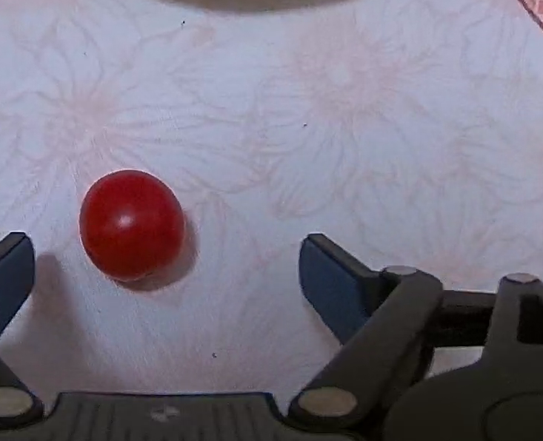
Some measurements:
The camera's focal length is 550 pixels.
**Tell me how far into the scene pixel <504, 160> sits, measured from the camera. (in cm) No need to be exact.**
Roughly 21 centimetres.

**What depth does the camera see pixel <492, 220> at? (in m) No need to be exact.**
That's 0.20 metres.

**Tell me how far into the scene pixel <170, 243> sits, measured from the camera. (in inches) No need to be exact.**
That's 6 inches.

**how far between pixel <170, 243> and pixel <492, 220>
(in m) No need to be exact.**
My estimate is 0.12 metres.

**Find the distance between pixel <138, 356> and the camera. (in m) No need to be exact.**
I'd estimate 0.16 metres.

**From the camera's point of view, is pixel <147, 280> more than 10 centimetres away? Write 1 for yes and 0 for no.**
1

